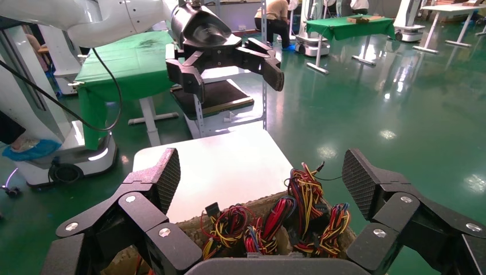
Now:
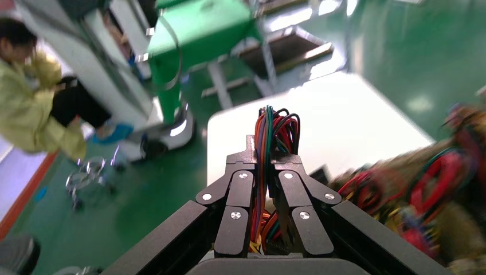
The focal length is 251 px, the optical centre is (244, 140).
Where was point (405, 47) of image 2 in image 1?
[312, 106]
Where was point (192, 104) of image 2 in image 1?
[117, 130]
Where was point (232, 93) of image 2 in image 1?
[160, 124]
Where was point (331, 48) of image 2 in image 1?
[252, 101]
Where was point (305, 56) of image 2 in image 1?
[230, 104]
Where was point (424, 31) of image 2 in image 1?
[326, 96]
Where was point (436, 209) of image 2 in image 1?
[275, 230]
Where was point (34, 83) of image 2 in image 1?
out of view
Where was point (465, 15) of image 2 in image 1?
[352, 90]
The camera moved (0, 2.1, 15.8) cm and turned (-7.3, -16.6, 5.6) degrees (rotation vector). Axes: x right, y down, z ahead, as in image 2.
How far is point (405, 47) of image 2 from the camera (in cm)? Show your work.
Same point in image 1: (312, 106)
Lens distortion: small
Corrected for the turn = (312, 106) rotated by (7.3, 16.6, -5.6) degrees = (397, 54)
Disparity in x = 397 − 405 = -8 px, too small to triangulate
Depth by eye ≈ 233.4 cm
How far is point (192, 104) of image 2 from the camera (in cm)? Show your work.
Same point in image 1: (117, 130)
Lens distortion: small
Corrected for the turn = (117, 130) rotated by (7.3, 16.6, -5.6) degrees = (196, 108)
Disparity in x = 196 − 192 = 4 px, too small to triangulate
Depth by eye ≈ 267.5 cm
